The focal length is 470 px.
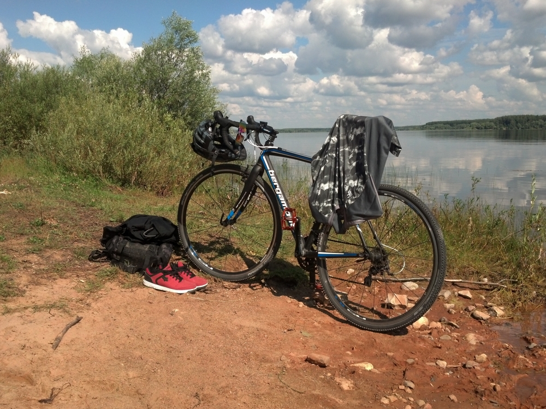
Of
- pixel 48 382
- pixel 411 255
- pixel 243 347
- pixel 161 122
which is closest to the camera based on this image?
pixel 48 382

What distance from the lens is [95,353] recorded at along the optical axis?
288cm

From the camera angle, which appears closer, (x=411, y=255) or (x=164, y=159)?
(x=411, y=255)

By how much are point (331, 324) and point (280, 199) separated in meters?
1.17

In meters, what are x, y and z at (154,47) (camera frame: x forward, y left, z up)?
(16.62, 4.22, 5.62)

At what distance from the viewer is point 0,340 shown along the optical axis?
2850 mm

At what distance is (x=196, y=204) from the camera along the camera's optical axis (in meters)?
4.88

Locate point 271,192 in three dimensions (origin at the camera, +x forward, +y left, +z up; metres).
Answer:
(4.27, 0.02, 0.11)

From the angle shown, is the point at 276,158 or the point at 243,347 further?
the point at 276,158

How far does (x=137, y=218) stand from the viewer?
4625mm

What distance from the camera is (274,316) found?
3.76m

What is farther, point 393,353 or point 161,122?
point 161,122

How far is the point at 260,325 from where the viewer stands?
355cm

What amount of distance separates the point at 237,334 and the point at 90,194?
4814mm

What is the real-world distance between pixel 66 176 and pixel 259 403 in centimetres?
729

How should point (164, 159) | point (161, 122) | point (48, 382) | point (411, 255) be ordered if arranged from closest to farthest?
point (48, 382) → point (411, 255) → point (164, 159) → point (161, 122)

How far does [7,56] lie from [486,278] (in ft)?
49.4

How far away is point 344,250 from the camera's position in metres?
4.20

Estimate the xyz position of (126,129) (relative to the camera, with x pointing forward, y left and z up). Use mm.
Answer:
(9289, 2911, 1497)

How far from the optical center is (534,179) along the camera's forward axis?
5.86 metres

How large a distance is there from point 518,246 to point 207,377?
4.07 m

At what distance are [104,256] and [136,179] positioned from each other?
4.76 meters

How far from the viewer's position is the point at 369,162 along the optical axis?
3.55 metres
